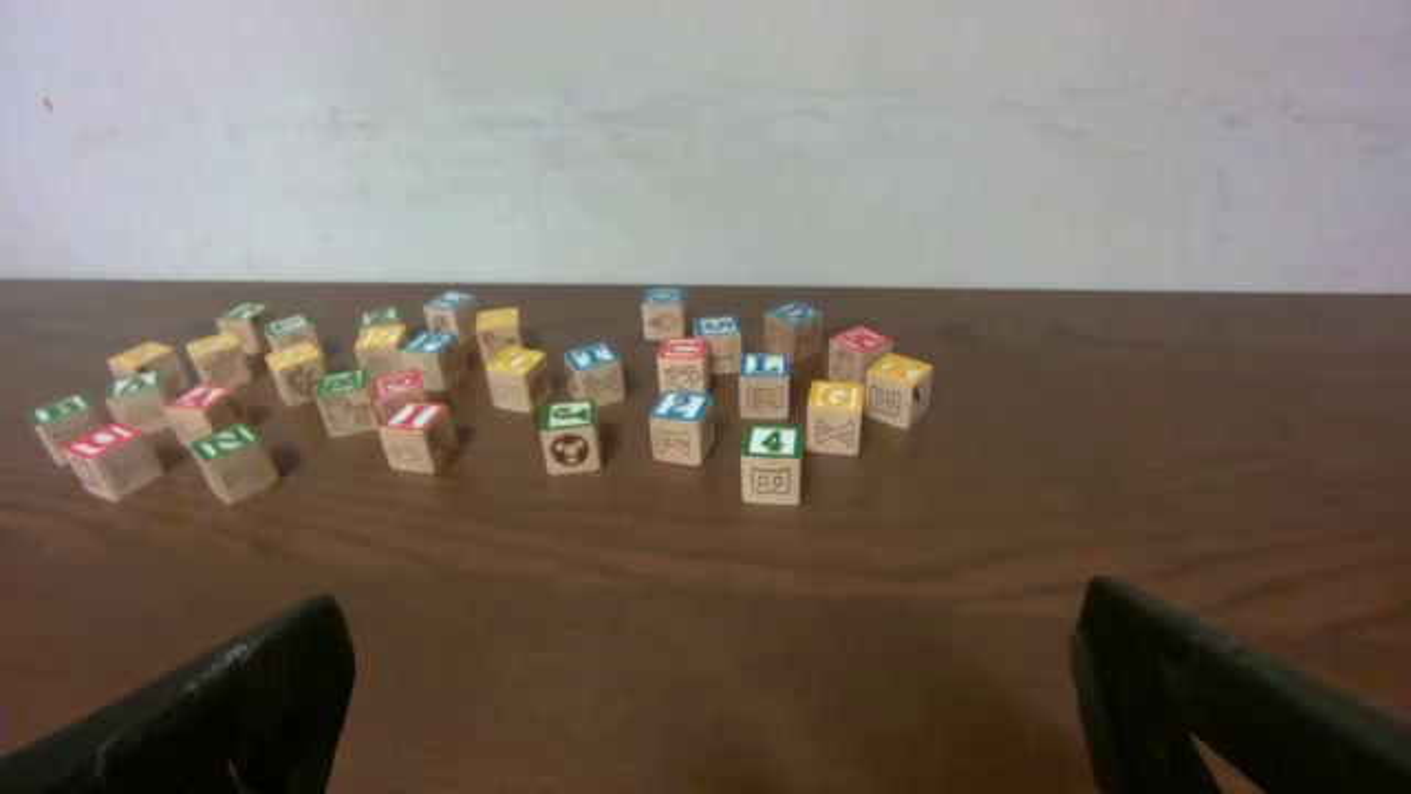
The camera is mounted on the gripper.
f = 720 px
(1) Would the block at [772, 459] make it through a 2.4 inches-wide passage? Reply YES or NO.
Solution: YES
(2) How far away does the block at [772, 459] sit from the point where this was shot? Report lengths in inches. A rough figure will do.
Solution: Maybe 14 inches.
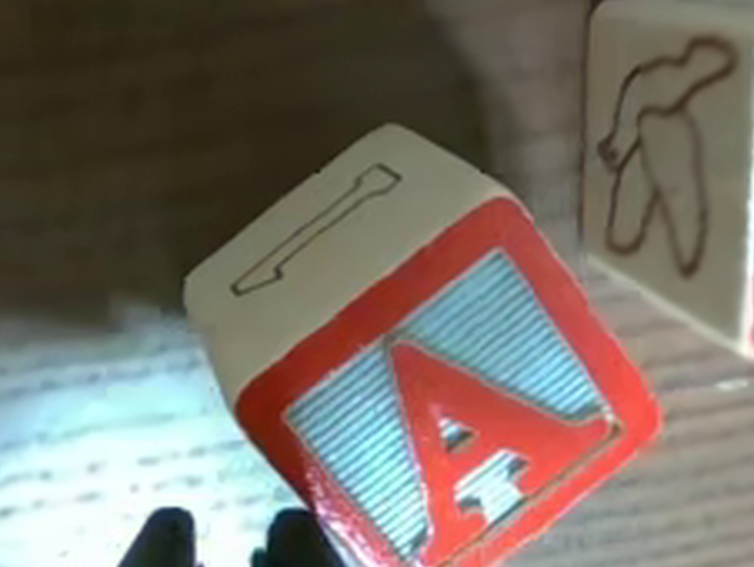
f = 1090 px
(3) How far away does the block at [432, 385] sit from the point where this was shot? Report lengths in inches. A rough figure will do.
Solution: Maybe 4 inches.
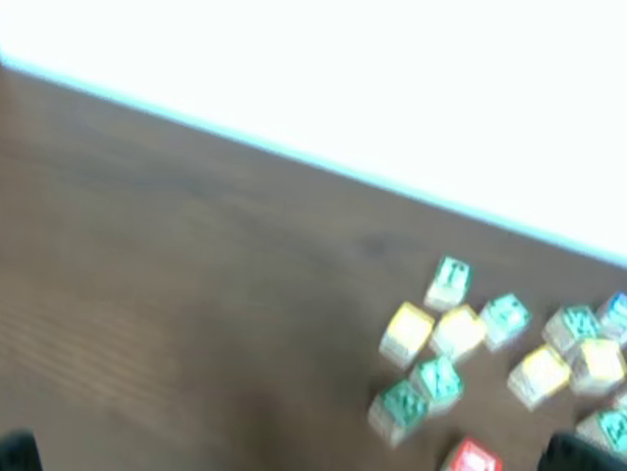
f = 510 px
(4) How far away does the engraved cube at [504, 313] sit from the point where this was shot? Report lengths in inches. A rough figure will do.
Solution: Maybe 17 inches.
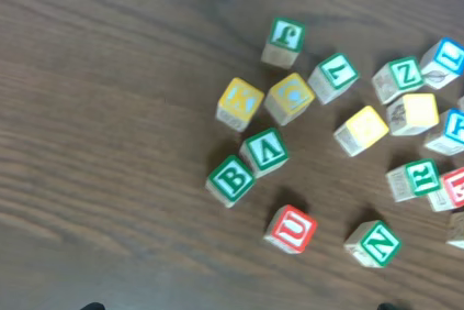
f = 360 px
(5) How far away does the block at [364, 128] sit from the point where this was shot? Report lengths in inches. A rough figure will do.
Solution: Maybe 12 inches.
